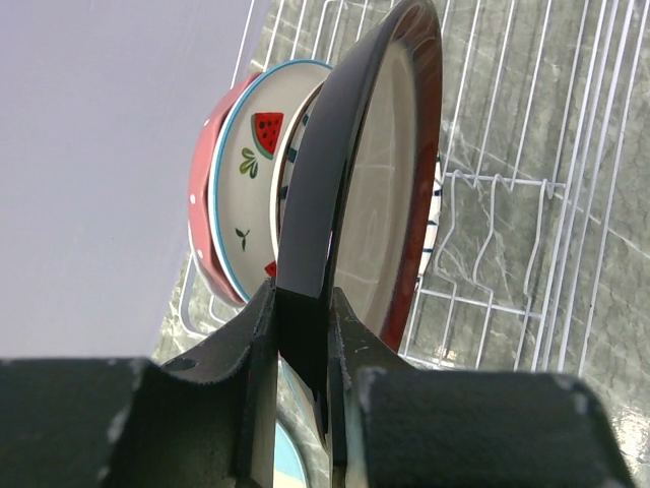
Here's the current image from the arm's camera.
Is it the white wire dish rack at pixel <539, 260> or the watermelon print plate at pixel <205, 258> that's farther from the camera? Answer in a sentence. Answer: Of the white wire dish rack at pixel <539, 260> and the watermelon print plate at pixel <205, 258>, the one farther from the camera is the white wire dish rack.
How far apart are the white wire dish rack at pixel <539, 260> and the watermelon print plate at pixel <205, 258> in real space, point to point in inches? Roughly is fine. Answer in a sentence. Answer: Taking depth into account, the white wire dish rack at pixel <539, 260> and the watermelon print plate at pixel <205, 258> are 11 inches apart.
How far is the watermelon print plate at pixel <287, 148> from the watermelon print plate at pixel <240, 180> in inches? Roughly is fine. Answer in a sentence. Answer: The distance of the watermelon print plate at pixel <287, 148> from the watermelon print plate at pixel <240, 180> is about 2 inches.
